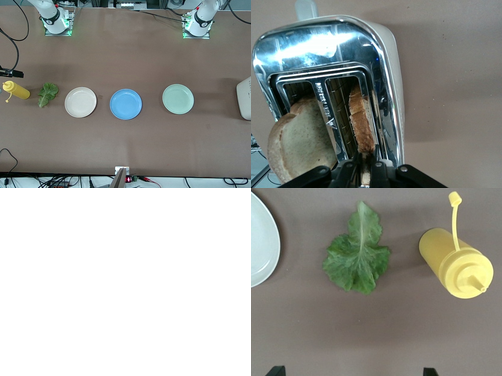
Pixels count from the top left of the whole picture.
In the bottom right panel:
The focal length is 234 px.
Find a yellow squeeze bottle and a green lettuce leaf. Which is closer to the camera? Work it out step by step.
Yellow squeeze bottle: pixel (458, 266), depth ≈ 28.6 cm
Green lettuce leaf: pixel (357, 258), depth ≈ 42.8 cm
Compare the depths: 28.6 < 42.8
Answer: yellow squeeze bottle
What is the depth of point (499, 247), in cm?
44.3
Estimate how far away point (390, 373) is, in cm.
57.4
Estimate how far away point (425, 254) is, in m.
0.398
